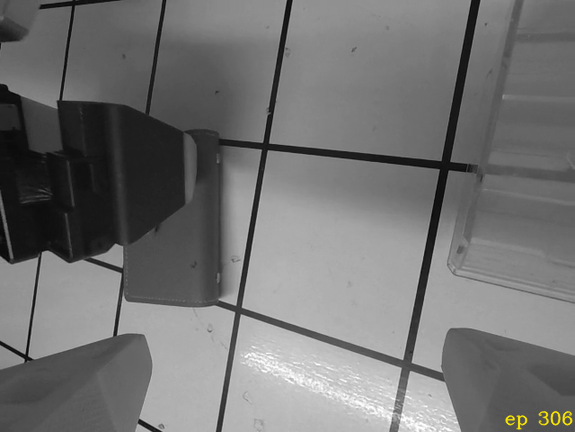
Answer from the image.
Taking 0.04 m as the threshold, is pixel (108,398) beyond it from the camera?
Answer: yes
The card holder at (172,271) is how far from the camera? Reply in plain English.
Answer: It's roughly 0.216 m from the lens.
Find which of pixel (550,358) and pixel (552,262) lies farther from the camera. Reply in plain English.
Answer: Pixel (552,262) is deeper.
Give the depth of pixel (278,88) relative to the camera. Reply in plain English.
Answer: Somewhere near 0.209 m.
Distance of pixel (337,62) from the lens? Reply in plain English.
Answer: I'd estimate 0.194 m.
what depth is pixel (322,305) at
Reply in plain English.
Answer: 0.194 m or so.
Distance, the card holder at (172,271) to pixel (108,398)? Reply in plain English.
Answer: That's roughly 0.145 m.
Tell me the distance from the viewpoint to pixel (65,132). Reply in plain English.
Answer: Somewhere near 0.140 m.
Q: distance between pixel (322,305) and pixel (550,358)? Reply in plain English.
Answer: The distance is about 0.129 m.
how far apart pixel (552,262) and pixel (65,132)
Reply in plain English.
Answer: Roughly 0.210 m.
